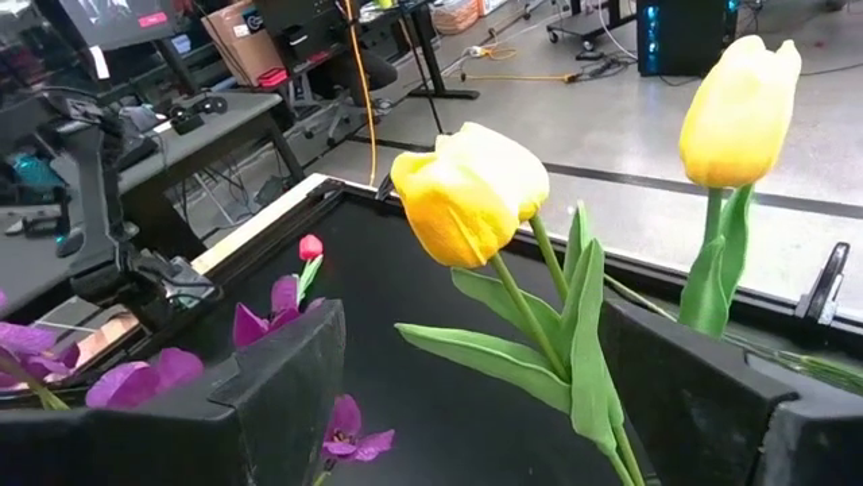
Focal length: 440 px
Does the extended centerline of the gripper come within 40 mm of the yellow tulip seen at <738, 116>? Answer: No.
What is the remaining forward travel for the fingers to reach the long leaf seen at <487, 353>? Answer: 0.050 m.
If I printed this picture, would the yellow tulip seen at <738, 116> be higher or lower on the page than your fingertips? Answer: Higher.
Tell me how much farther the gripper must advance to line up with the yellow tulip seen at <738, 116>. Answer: 0.041 m.
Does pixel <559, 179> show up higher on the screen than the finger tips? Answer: Yes.
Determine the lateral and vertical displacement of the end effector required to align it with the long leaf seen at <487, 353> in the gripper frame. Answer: Right 0.008 m, then down 0.045 m.
